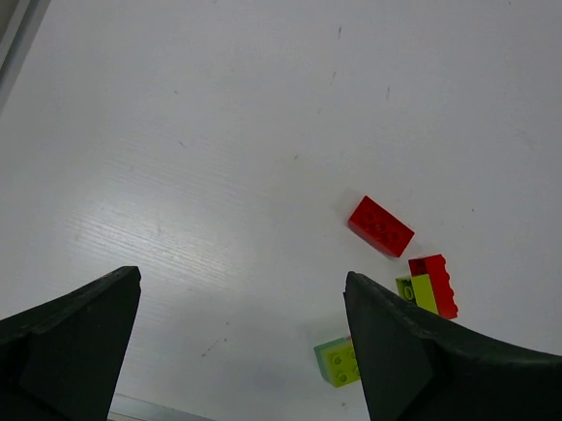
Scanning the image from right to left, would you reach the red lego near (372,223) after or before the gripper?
before

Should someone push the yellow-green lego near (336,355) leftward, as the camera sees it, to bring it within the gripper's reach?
yes

